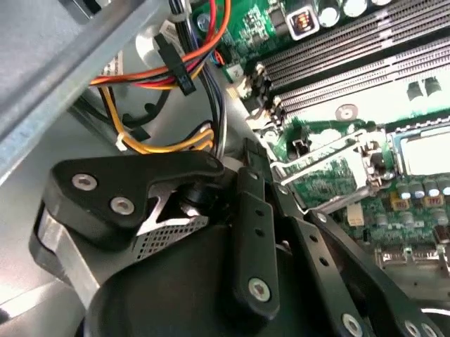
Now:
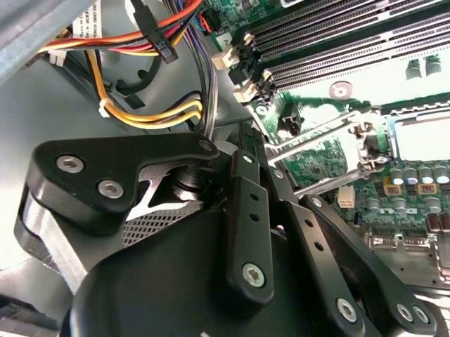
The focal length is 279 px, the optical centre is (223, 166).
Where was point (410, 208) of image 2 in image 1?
[417, 221]
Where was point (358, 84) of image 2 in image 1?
[363, 106]
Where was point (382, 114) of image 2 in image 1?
[386, 132]
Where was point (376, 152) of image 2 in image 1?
[382, 169]
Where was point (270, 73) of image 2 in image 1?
[280, 99]
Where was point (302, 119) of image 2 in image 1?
[310, 142]
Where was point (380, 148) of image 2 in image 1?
[386, 165]
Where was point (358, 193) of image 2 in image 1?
[366, 210]
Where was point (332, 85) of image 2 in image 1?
[339, 108]
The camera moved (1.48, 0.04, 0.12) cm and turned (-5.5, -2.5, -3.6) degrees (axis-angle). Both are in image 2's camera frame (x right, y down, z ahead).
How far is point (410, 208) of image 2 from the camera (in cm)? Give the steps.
Same point in image 1: (417, 221)
Lens distortion: small
Corrected for the turn = (417, 221) rotated by (5.5, 2.5, 3.6) degrees = (429, 207)
Parallax in x = 429 − 410 = 19 px
Pixels from centre = 429 − 223 = 206 px
Depth = (focal length × move right − pixels from centre × move ahead) ÷ parallax = (279 × 1.48 − 206 × 0.12) ÷ 19 = (412.92 − 24.72) ÷ 19 = 388.2 ÷ 19 = 20.4 cm
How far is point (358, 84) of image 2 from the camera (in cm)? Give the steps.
Same point in image 1: (363, 106)
Lens distortion: small
Corrected for the turn = (363, 106) rotated by (5.5, 2.5, 3.6) degrees = (387, 85)
Parallax in x = 387 − 358 = 29 px
Pixels from centre = 387 − 223 = 164 px
Depth = (focal length × move right − pixels from centre × move ahead) ÷ parallax = (279 × 1.48 − 164 × 0.12) ÷ 29 = (412.92 − 19.68) ÷ 29 = 393.24 ÷ 29 = 13.6 cm
